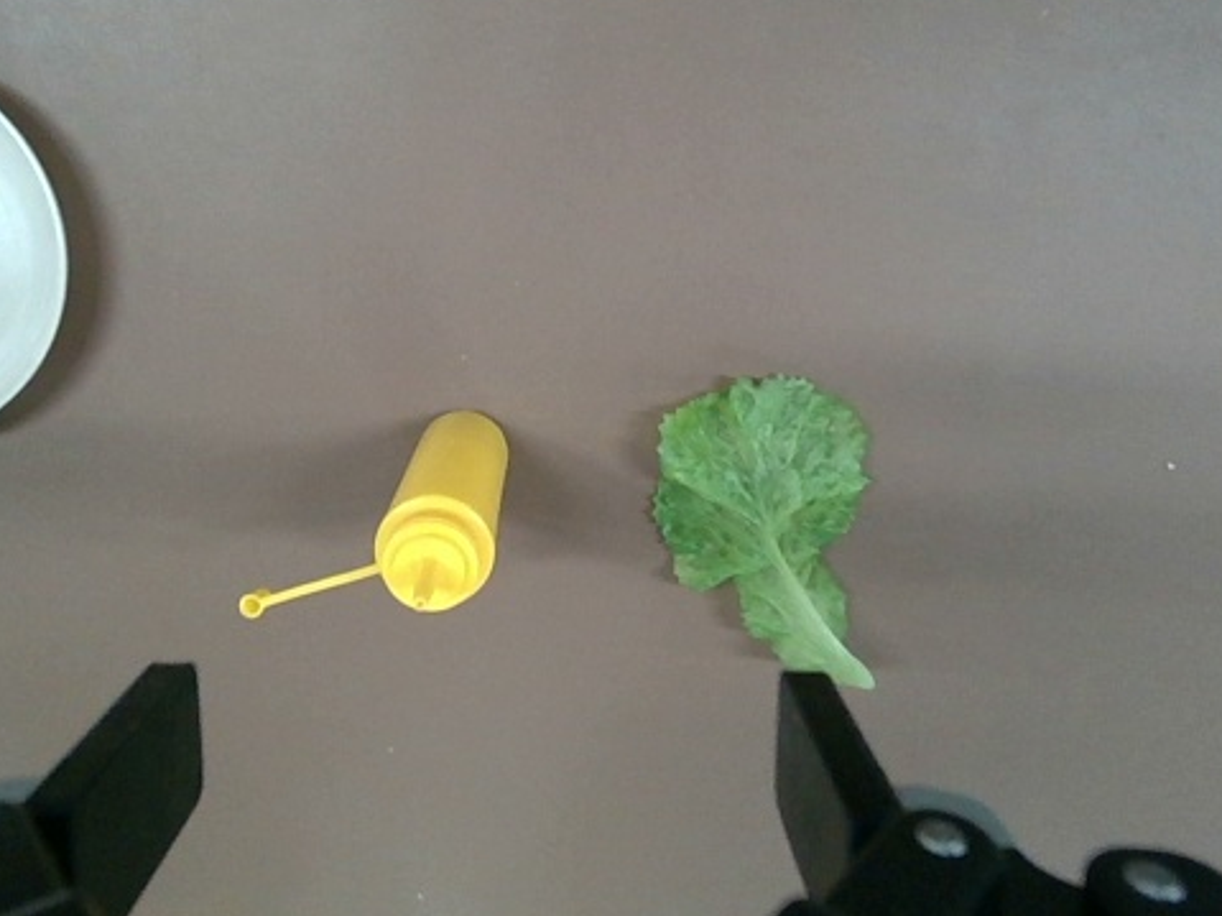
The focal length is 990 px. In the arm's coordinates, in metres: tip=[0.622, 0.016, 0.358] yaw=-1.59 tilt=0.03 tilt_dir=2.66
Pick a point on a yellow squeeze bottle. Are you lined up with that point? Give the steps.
Yellow squeeze bottle: pixel (434, 544)
Spot straight below the gripper: (543, 351)
Error right in the image ~ -0.039 m
Error up in the image ~ -0.049 m
Image right, in the arm's axes = (cos(yaw), sin(yaw)) = (cos(-1.59), sin(-1.59)) = (-0.019, -1.000)
Image up, in the arm's axes = (-sin(yaw), cos(yaw)) = (1.000, -0.019)
Move = error right * image right + error up * image up = -0.039 * (-0.019, -1.000) + (-0.049) * (1.000, -0.019) = (-0.048, 0.040) m
Target = tip + move = (0.622, 0.016) + (-0.048, 0.040) = (0.574, 0.056) m
Length of the move = sqrt((-0.048)**2 + 0.040**2) = 0.062 m
Lined up (within 0.02 m)? 0.062 >= 0.02, so no
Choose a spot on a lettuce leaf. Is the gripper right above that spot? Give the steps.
Lettuce leaf: pixel (764, 480)
Spot straight below the gripper: (543, 351)
Error right in the image ~ 0.111 m
Error up in the image ~ -0.065 m
Image right, in the arm's axes = (cos(yaw), sin(yaw)) = (cos(-1.59), sin(-1.59)) = (-0.019, -1.000)
Image up, in the arm's axes = (-sin(yaw), cos(yaw)) = (1.000, -0.019)
Move = error right * image right + error up * image up = 0.111 * (-0.019, -1.000) + (-0.065) * (1.000, -0.019) = (-0.067, -0.110) m
Target = tip + move = (0.622, 0.016) + (-0.067, -0.110) = (0.555, -0.094) m
Length of the move = sqrt((-0.067)**2 + (-0.110)**2) = 0.129 m
Lined up (within 0.02 m)? 0.129 >= 0.02, so no
